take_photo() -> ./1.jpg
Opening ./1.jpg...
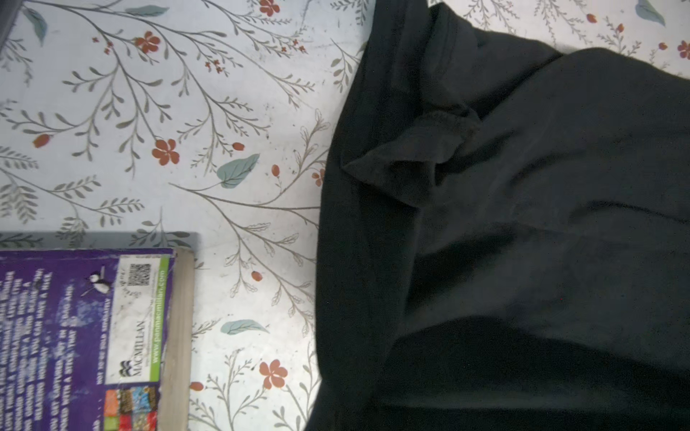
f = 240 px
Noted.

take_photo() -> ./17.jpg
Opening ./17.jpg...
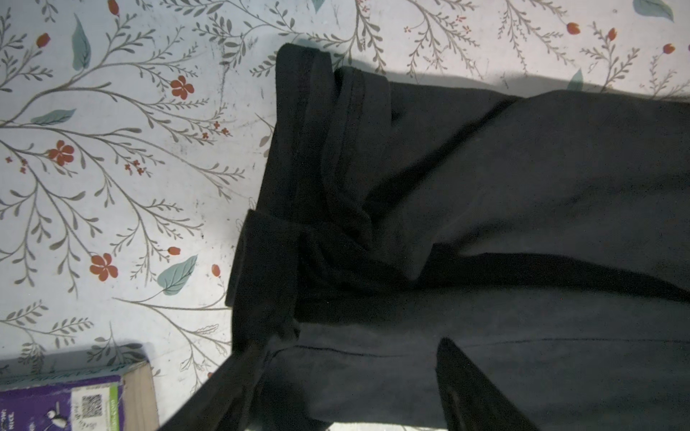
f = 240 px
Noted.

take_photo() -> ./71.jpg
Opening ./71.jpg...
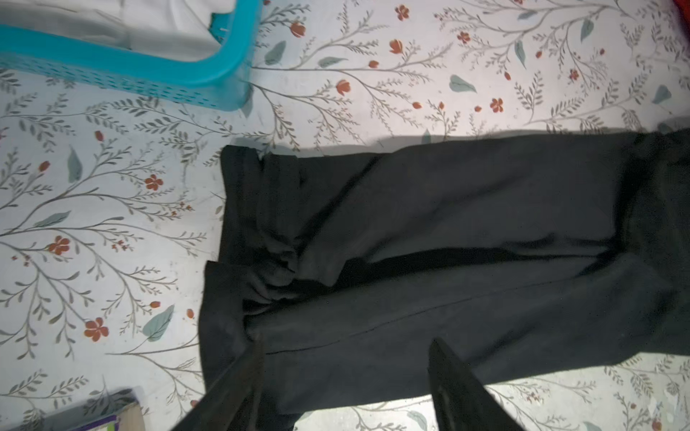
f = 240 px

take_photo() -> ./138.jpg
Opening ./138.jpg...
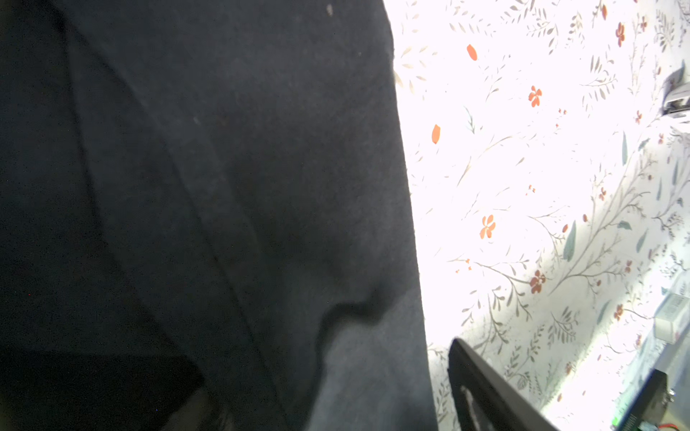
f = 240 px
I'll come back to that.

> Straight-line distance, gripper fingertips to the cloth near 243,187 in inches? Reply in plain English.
Distance from the fingertips to the cloth near 243,187: 2.8 in.
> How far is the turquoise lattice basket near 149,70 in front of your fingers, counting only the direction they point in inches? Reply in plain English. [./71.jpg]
Along the tool axis, the turquoise lattice basket near 149,70 sits beyond the tool tip by 3.5 in.
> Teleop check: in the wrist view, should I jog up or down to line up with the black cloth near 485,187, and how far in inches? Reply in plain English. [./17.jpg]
Relative to where the jaws point in the wrist view, the black cloth near 485,187 is 1.4 in up.
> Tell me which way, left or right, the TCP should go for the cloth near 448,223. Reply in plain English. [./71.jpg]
Relative to my fingers, the cloth near 448,223 is on my right.
